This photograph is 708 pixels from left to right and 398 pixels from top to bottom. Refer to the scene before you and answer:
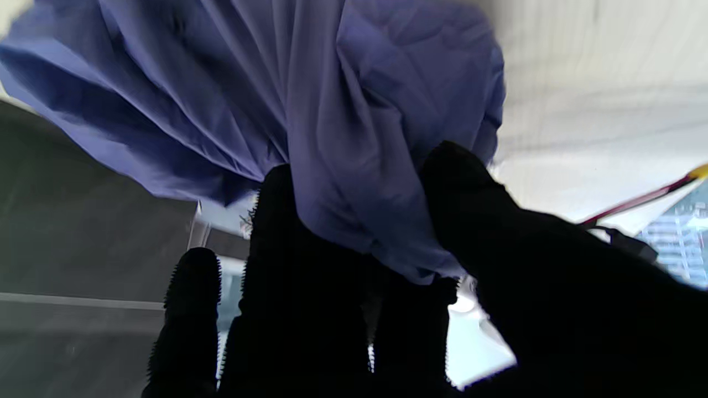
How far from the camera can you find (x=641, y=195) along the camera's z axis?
17.04 inches

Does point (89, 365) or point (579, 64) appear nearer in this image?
point (579, 64)

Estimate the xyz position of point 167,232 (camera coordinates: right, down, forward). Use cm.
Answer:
(-30.2, 5.8, 51.3)

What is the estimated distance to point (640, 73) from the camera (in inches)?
8.56

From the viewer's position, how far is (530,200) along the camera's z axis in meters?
0.511

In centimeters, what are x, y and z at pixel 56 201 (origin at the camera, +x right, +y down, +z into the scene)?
(-38.2, 0.3, 39.6)

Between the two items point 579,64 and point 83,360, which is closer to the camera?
point 579,64

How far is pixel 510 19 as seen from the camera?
0.617 feet

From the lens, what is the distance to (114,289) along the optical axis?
0.444m

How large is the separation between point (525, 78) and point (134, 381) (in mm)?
637

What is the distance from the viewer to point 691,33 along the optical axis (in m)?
0.181

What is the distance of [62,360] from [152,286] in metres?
0.135

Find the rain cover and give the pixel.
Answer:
(331,110)

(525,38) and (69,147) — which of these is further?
(69,147)

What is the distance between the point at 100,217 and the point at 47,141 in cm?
11.8

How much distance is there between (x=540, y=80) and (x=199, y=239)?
562 mm

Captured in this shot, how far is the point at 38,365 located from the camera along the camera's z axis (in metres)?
0.371

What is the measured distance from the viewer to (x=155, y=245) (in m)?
0.496
